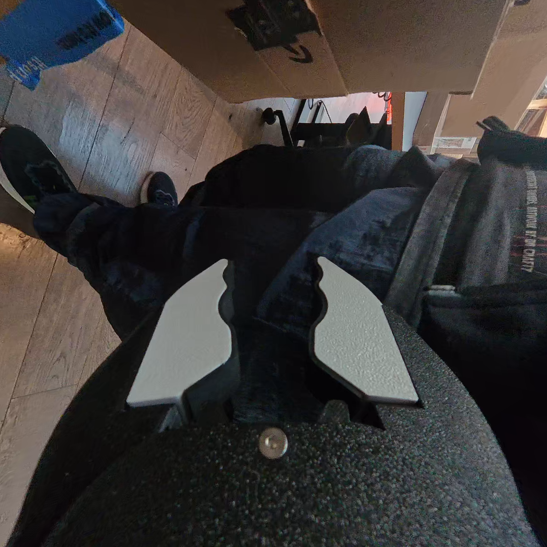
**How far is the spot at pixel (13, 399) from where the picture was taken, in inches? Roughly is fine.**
The spot at pixel (13, 399) sits about 27 in away.

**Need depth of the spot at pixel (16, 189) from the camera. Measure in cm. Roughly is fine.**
Around 56 cm.

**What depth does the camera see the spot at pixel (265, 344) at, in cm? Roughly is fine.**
That's 18 cm.

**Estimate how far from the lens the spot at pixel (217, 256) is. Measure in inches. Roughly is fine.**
About 10 in from the camera.

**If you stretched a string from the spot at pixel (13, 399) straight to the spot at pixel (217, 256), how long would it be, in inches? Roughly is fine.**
Approximately 36 in.

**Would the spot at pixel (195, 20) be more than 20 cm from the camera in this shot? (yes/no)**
yes

